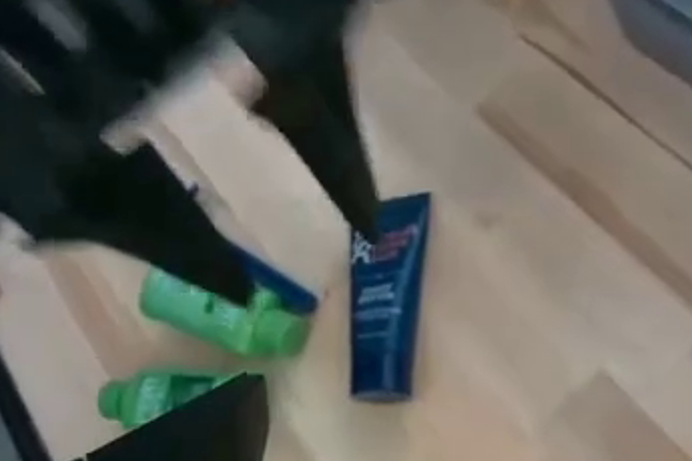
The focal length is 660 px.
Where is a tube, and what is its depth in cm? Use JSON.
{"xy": [390, 301], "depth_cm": 30.4}
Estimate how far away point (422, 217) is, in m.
0.324
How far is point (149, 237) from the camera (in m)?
0.226
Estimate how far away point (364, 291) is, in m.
0.311
